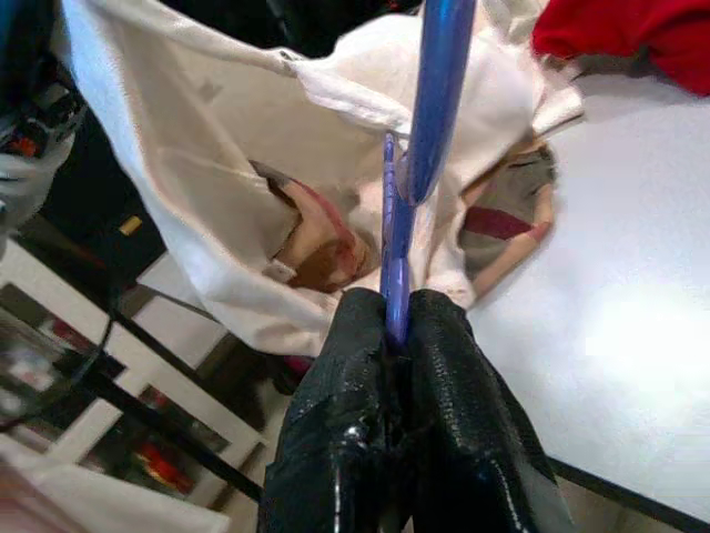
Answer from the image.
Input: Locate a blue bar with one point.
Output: (426, 133)
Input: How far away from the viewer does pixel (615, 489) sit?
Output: ~7.7 inches
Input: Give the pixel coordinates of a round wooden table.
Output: No round wooden table visible
